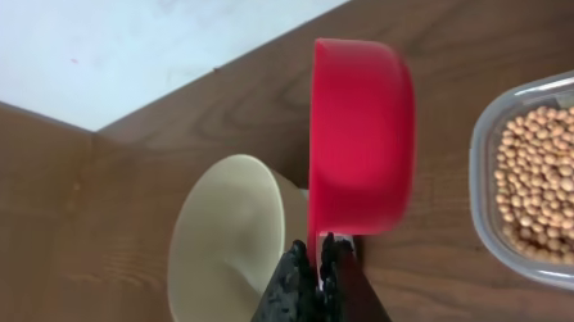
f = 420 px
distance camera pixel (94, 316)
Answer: 29.8in
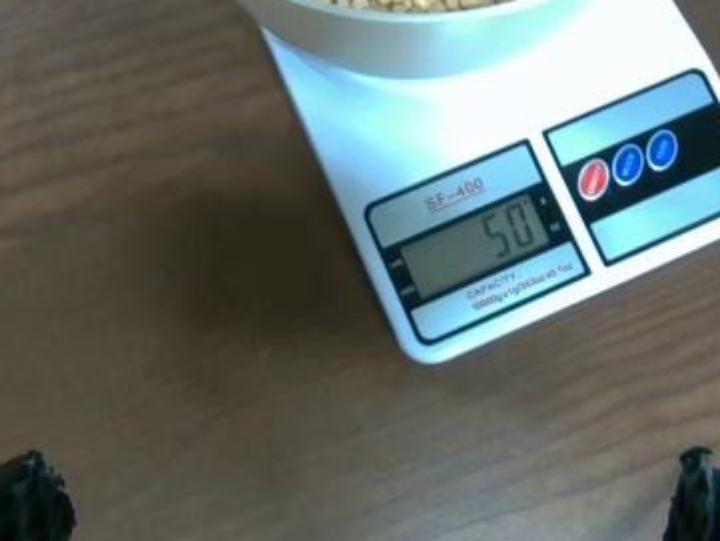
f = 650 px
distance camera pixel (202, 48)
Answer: 10.9in
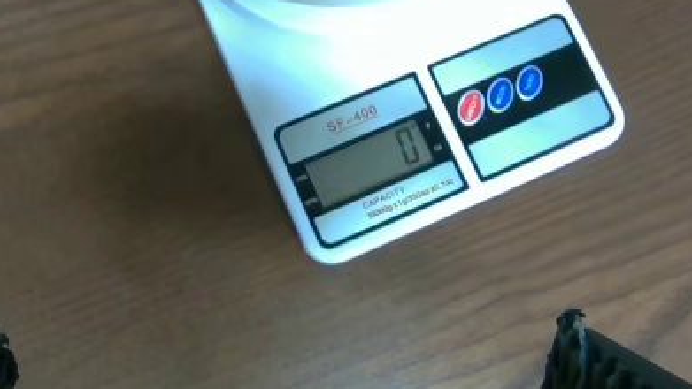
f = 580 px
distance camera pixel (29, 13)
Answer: 10.4in
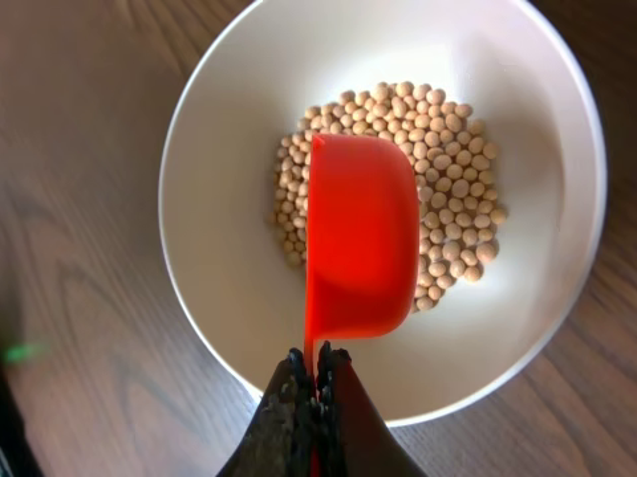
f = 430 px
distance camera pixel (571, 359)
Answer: 8.3in
